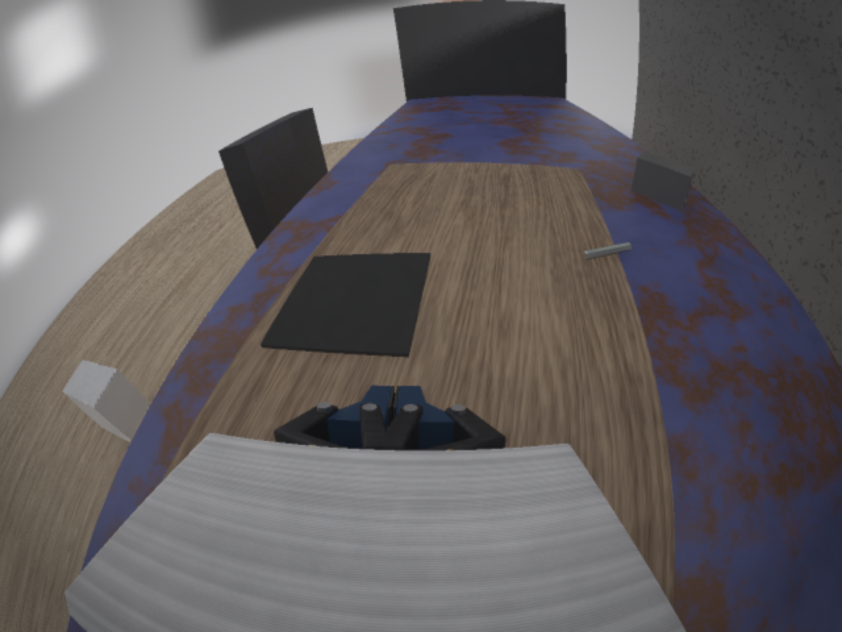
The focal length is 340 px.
- Is 8 centimetres more than the distance from the fingertips to the tile near (353, 306)? True or false?
- False.
- Current distance from fingertips to the driver bit near (607, 250), in cm? A rough figure will do. Say it as you would aloud.
- Twenty-one centimetres.
- What offset, measured in the gripper's frame, separates the fingertips from the spot at pixel (701, 393), in cm? A rough figure will do. Say it as you would aloud.
- Right seventeen centimetres; down one centimetre; forward one centimetre.
